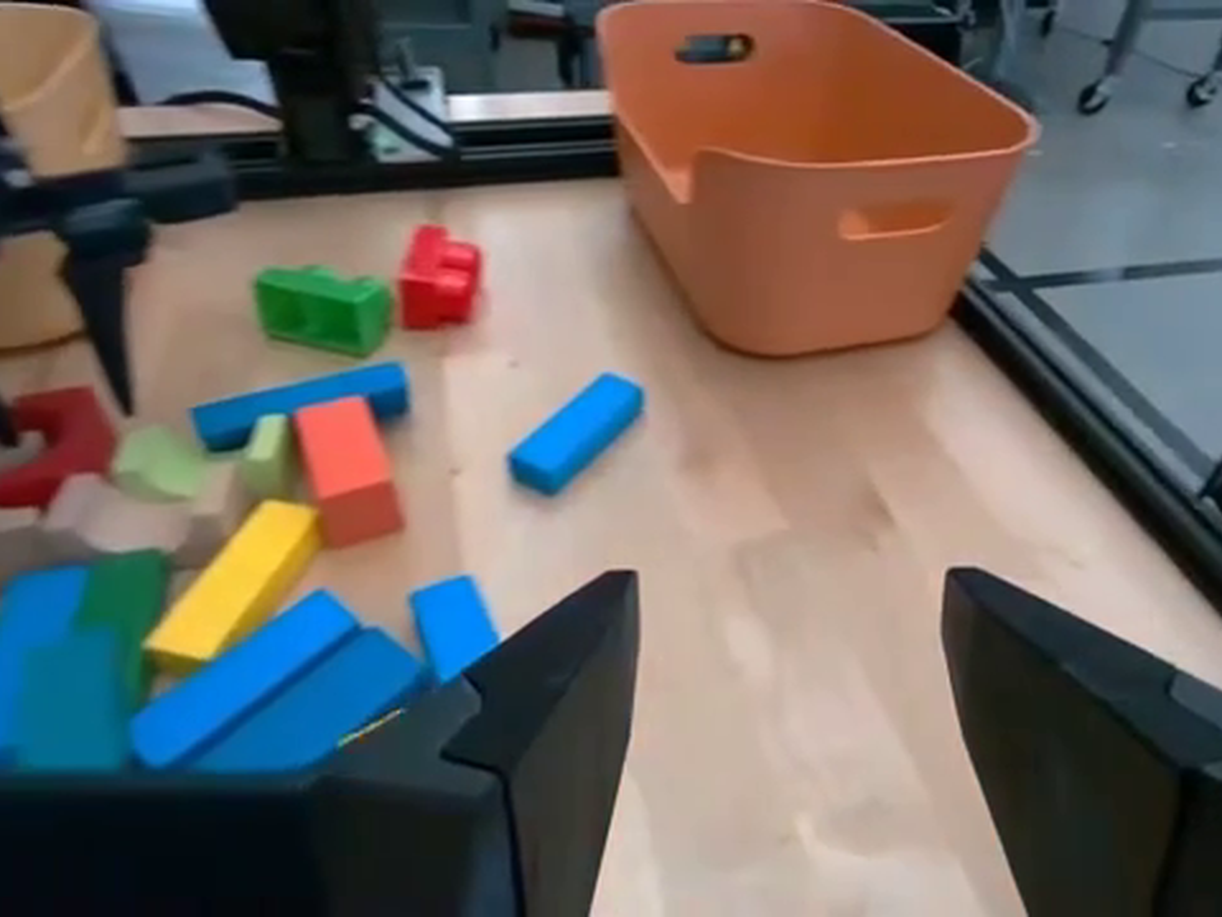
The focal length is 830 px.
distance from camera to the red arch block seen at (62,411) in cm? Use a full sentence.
Along the camera's viewing axis, the red arch block seen at (62,411) is 34.6 cm out.

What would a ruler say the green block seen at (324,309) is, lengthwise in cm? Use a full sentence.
A ruler laid along the green block seen at (324,309) would read about 6.8 cm.

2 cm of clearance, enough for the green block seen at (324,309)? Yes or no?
No

